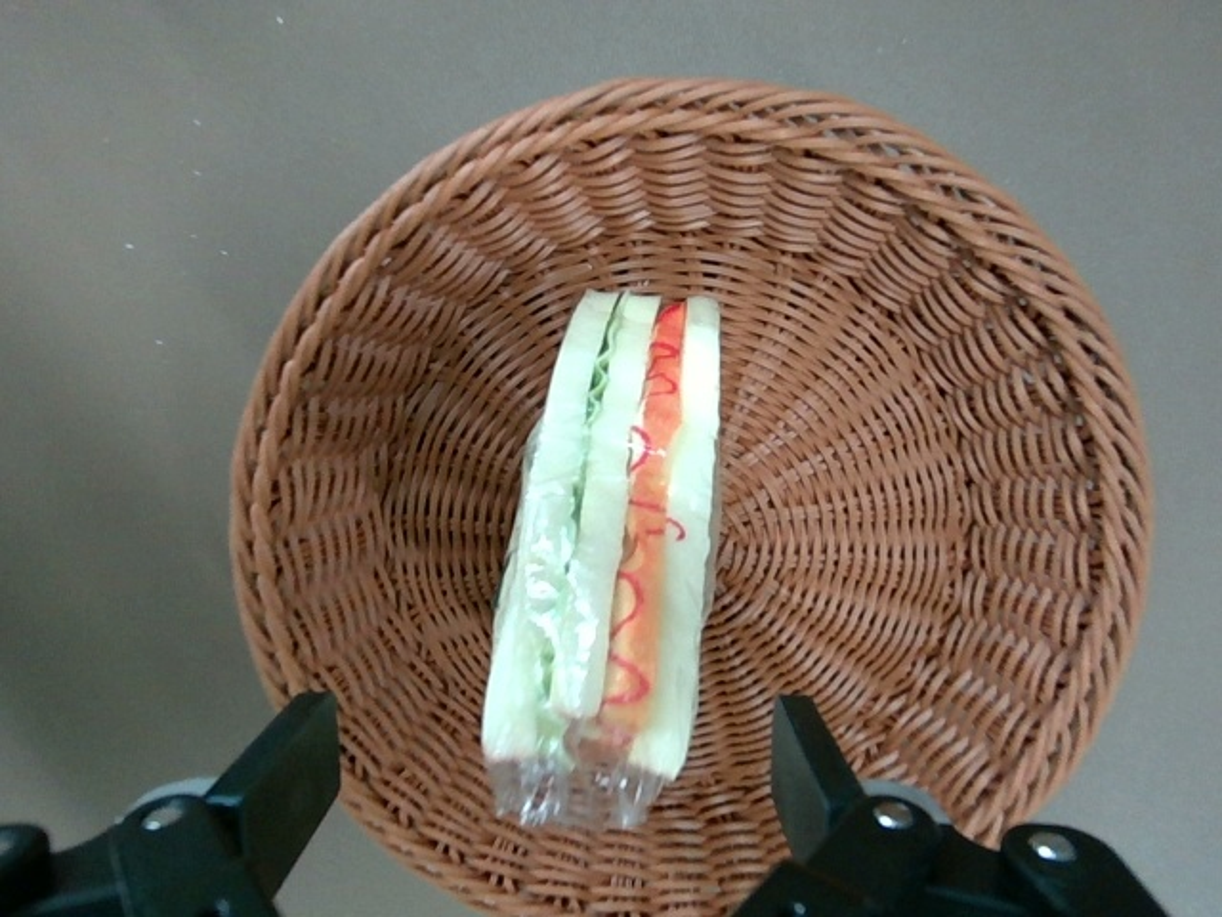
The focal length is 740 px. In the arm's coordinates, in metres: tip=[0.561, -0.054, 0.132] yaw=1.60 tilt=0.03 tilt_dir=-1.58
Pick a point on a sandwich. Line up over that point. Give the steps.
Sandwich: at (613, 556)
Spot straight below the gripper: (563, 697)
Gap right in the picture ≈ 0.011 m
Gap up in the picture ≈ 0.026 m
Picture right, in the arm's axes = (cos(yaw), sin(yaw)) = (cos(1.60), sin(1.60)) = (-0.029, 1.000)
Picture up, in the arm's axes = (-sin(yaw), cos(yaw)) = (-1.000, -0.029)
Move = gap right × picture right + gap up × picture up = 0.011 × (-0.029, 1.000) + 0.026 × (-1.000, -0.029) = (-0.026, 0.010) m
Target = tip + move = (0.561, -0.054) + (-0.026, 0.010) = (0.535, -0.044) m
Length of the move = √((-0.026)² + 0.010²) = 0.028 m
Already lined up (within 0.02 m)? 0.028 ≥ 0.02, so no
